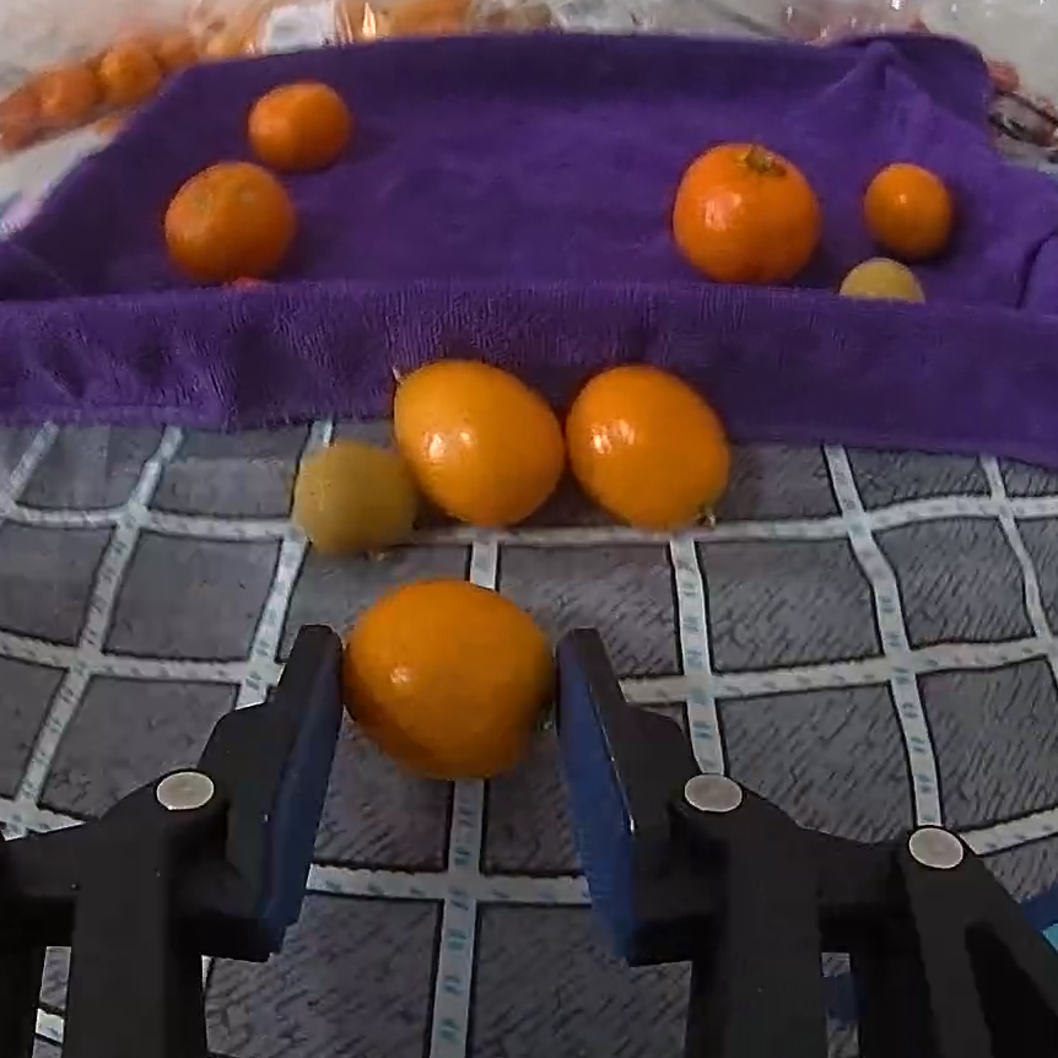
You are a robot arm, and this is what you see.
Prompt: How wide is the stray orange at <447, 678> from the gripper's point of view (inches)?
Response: 1.3 inches

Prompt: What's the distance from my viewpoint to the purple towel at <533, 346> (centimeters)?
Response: 16.4 centimeters

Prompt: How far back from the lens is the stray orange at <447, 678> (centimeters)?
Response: 10.5 centimeters

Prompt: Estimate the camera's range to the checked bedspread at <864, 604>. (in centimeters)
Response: 13.8 centimeters

